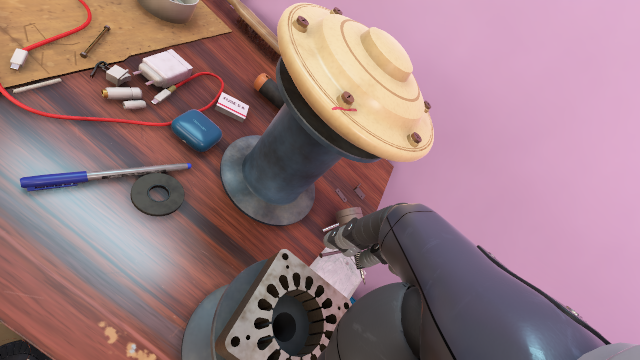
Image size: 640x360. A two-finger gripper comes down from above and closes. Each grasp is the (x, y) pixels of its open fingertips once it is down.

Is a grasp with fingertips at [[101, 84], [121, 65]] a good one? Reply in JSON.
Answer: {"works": true}

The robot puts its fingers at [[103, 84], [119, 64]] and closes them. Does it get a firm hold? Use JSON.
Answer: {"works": true}

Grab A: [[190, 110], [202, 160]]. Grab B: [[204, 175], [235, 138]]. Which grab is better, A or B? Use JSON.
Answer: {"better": "A", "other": "misses"}

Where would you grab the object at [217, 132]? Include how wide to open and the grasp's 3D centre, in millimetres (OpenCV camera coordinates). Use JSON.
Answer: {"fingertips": [[173, 114], [218, 153]], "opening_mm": 76, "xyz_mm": [-166, -61, 367]}

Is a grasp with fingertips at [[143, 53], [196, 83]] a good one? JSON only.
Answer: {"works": true}

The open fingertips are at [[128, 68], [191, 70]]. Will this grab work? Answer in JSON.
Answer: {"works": true}

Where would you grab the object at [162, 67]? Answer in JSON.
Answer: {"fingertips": [[136, 60], [181, 89]]}

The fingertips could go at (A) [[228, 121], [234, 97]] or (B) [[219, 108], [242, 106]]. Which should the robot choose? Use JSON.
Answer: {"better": "A", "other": "too_narrow"}

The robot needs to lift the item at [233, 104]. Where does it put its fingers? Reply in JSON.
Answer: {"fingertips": [[211, 97], [252, 117]]}

